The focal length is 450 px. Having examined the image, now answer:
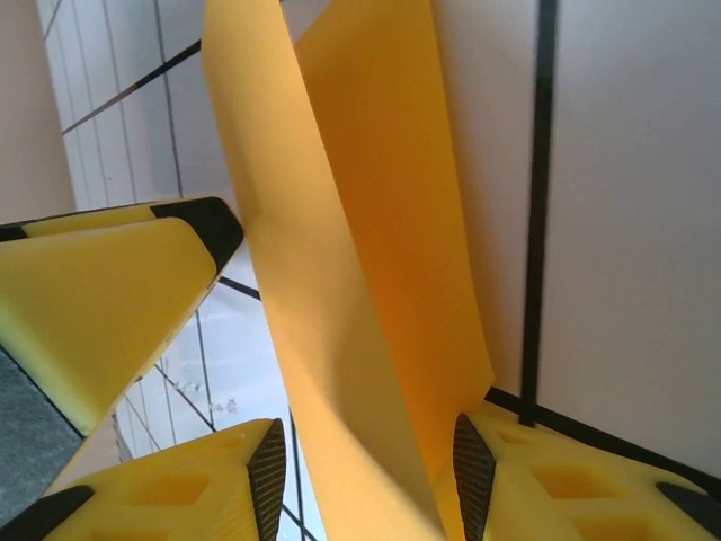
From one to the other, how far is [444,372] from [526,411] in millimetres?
19

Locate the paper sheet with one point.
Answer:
(361, 225)

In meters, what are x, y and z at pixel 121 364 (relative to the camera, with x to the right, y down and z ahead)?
(-0.043, 0.016, 0.080)

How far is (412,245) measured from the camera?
0.341 feet

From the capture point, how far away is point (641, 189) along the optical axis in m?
0.067

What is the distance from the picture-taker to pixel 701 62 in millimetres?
59

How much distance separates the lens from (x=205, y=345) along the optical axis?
0.249 m

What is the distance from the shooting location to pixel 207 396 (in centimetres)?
26.2

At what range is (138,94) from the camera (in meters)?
0.260

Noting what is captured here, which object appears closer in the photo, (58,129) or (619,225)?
(619,225)

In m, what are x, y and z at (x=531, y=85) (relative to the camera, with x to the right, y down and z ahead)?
(0.030, -0.033, 0.077)

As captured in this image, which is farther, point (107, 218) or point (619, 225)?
point (107, 218)

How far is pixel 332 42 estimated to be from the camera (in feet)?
0.373

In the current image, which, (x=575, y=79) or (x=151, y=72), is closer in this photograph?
(x=575, y=79)

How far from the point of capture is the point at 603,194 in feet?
0.235

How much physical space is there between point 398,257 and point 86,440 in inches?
2.87

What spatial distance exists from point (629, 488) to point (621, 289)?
0.030 metres

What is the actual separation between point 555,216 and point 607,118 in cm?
1.7
